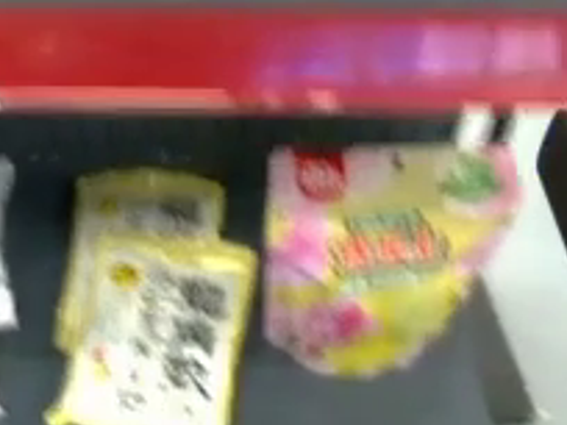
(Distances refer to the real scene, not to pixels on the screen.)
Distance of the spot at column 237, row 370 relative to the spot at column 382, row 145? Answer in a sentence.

The 3D distance between the spot at column 382, row 145 and the spot at column 237, row 370 comes to 0.214 metres.

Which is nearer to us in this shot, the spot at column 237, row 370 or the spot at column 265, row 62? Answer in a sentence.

When the spot at column 237, row 370 and the spot at column 265, row 62 are compared by distance to the camera, the closer is the spot at column 265, row 62.

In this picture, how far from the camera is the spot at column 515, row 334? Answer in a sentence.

In camera coordinates, the spot at column 515, row 334 has a depth of 1.416 metres.

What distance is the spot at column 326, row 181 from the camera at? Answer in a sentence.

The camera sees the spot at column 326, row 181 at a depth of 0.638 metres.

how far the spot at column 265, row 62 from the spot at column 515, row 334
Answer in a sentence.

The Euclidean distance from the spot at column 265, row 62 to the spot at column 515, row 334 measures 1.114 metres.

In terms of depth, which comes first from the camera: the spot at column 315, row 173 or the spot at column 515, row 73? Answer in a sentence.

In this photo, of the spot at column 315, row 173 and the spot at column 515, row 73, the one closer to the camera is the spot at column 515, row 73.

